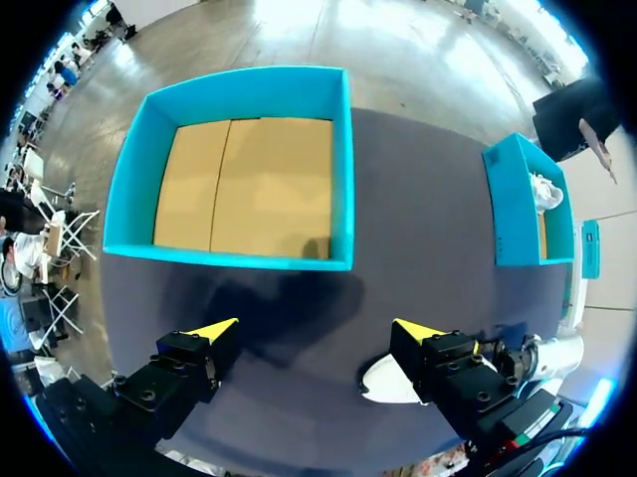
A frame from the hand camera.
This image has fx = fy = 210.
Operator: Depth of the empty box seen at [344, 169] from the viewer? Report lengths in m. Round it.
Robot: 0.23
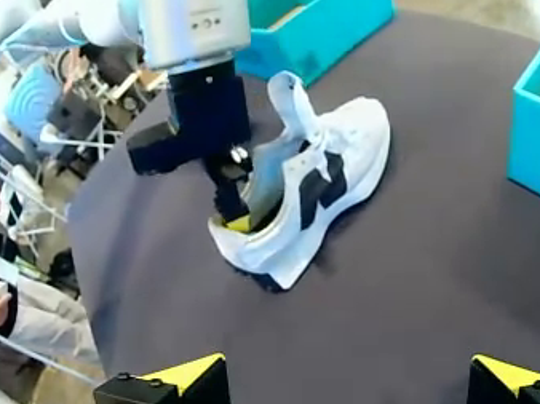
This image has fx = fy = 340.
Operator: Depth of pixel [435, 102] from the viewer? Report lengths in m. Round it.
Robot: 0.45
